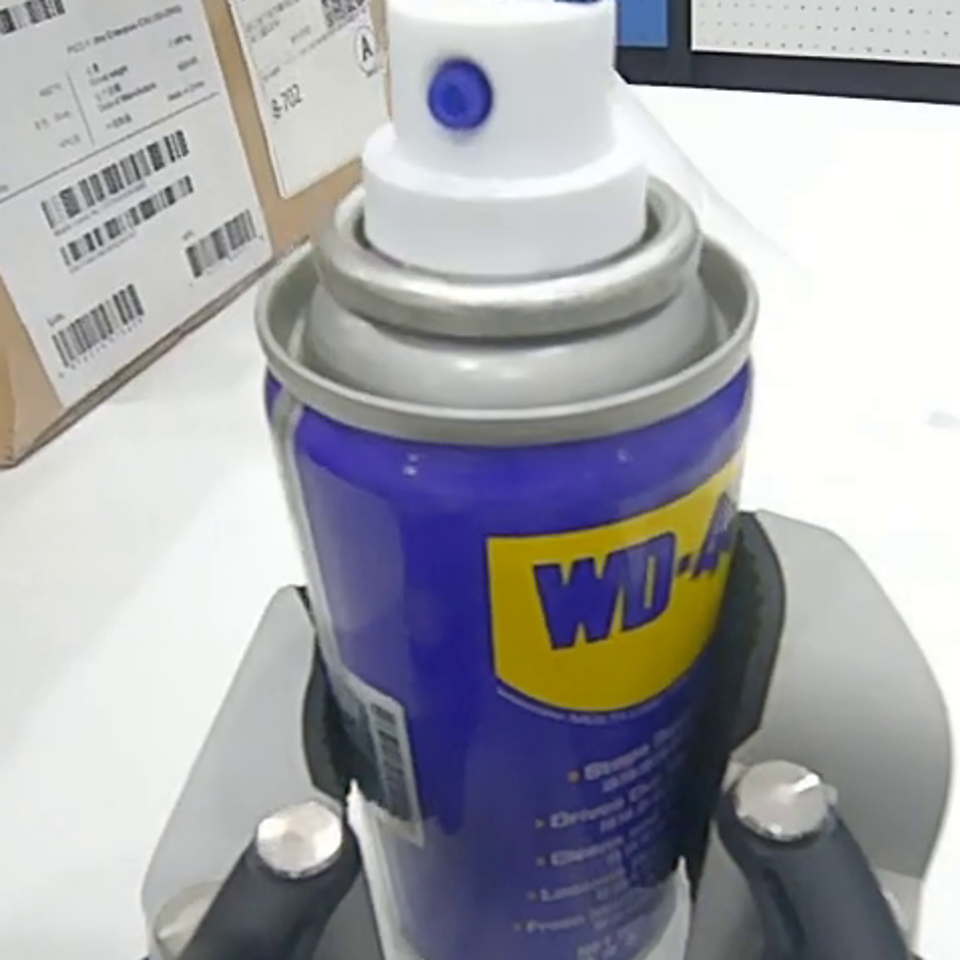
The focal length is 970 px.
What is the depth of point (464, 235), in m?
0.077
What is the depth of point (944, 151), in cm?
29.6
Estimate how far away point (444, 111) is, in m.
0.075
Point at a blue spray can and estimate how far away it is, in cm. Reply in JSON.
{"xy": [513, 340], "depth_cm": 7.9}
